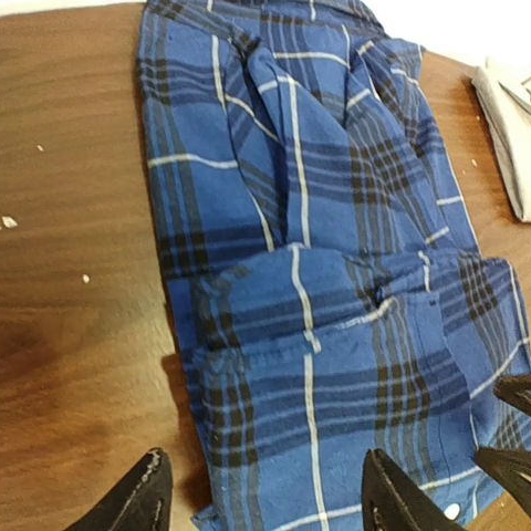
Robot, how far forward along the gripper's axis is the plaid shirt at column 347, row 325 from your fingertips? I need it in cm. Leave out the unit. 9.8
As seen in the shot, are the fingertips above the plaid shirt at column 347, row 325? no
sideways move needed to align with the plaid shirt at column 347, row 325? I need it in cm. 4.2 to the right
